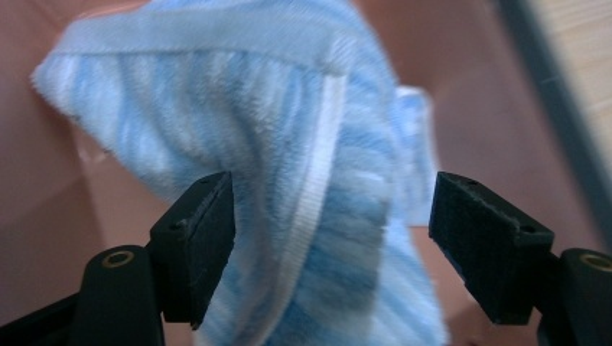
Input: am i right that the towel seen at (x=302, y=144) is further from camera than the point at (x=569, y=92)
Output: no
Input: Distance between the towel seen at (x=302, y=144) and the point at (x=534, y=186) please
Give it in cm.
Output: 19.6
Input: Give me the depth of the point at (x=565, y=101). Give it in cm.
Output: 23.0
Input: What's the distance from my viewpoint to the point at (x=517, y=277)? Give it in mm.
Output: 68
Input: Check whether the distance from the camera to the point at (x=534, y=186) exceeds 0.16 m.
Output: yes
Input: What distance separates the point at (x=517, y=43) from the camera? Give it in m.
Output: 0.231
